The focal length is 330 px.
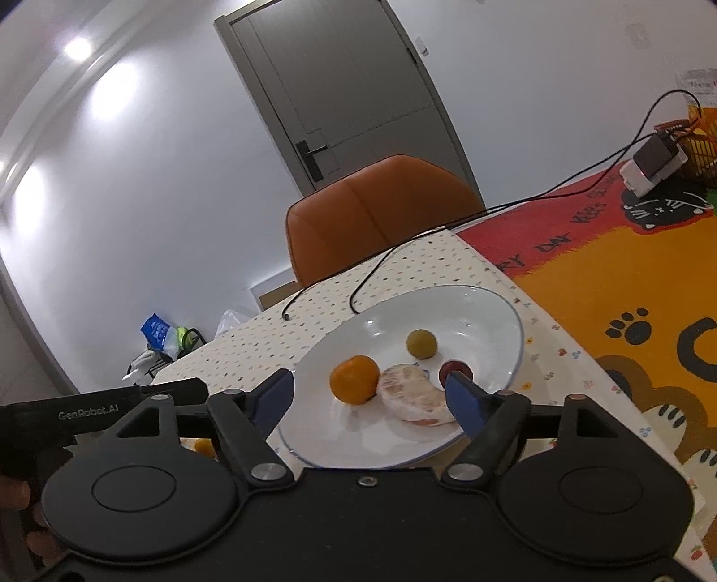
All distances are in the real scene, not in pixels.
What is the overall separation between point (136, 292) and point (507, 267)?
2193 mm

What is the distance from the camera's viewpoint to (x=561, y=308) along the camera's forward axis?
0.271 meters

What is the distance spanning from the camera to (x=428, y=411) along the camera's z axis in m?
0.212

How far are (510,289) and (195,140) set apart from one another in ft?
6.027

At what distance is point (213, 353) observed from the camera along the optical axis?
0.577m

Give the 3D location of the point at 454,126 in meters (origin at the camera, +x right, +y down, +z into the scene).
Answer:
(0.462, -0.917, 1.598)

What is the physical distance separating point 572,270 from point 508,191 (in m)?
1.248

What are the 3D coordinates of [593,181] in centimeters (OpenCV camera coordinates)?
(40.1, -20.5, 47.3)

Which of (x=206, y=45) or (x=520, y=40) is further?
(x=206, y=45)

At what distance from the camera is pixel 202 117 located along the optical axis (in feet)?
4.861

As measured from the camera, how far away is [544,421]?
0.078 m

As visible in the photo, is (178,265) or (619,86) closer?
(619,86)

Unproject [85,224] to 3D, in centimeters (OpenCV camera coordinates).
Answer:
(-187.6, -47.2, 158.9)

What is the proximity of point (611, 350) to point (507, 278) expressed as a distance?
6.42 inches

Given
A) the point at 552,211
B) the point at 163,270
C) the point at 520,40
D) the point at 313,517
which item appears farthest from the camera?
the point at 163,270

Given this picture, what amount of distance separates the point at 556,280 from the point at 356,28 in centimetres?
178.5

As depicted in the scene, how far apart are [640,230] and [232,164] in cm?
179.6

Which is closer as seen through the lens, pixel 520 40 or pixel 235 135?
pixel 520 40

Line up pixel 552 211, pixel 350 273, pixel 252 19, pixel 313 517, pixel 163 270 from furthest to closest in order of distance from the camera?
pixel 163 270, pixel 252 19, pixel 350 273, pixel 552 211, pixel 313 517

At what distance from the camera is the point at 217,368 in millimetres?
510

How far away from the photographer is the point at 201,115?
1.475 metres

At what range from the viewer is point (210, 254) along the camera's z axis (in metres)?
1.773

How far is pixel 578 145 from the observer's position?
0.751 metres
